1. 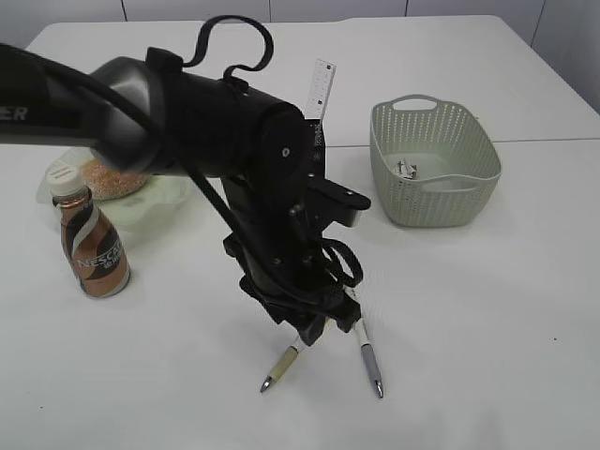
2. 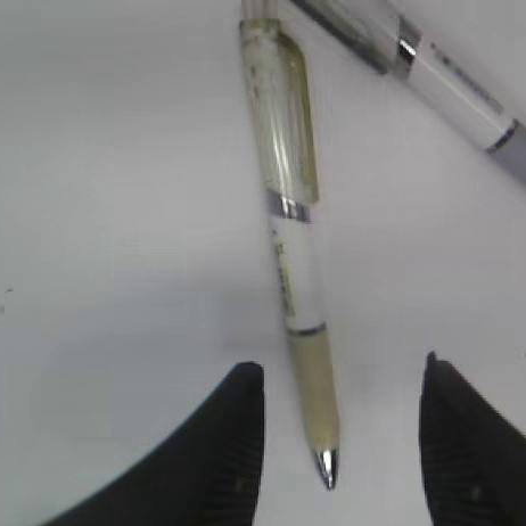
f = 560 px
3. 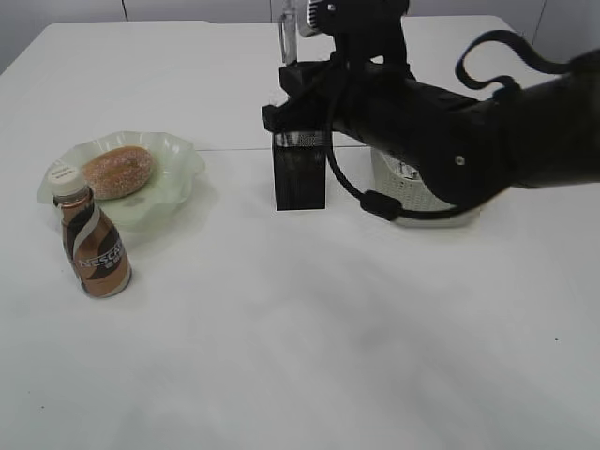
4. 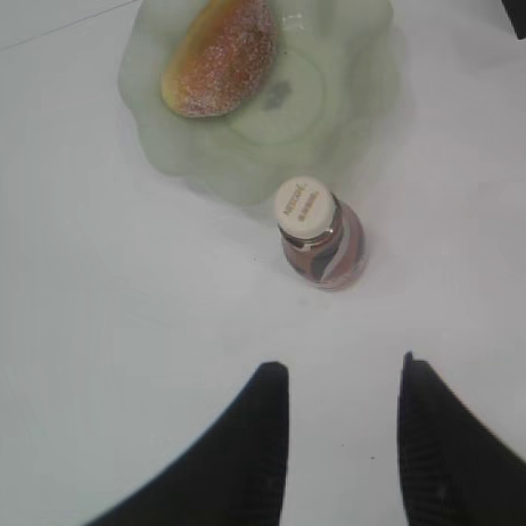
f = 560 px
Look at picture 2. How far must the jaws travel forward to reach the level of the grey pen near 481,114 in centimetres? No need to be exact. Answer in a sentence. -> Along the tool axis, the grey pen near 481,114 sits beyond the tool tip by 6 centimeters.
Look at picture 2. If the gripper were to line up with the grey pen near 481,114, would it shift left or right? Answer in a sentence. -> With respect to the fingers, the grey pen near 481,114 is located on the right.
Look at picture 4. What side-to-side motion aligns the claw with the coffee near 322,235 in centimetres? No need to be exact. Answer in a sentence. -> The lateral move that lines the hand up with the coffee near 322,235 is 1 centimeter to the left.
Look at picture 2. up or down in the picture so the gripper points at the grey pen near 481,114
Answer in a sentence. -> As shown by the wrist cam, the gripper reaches the grey pen near 481,114 in aim by moving up.
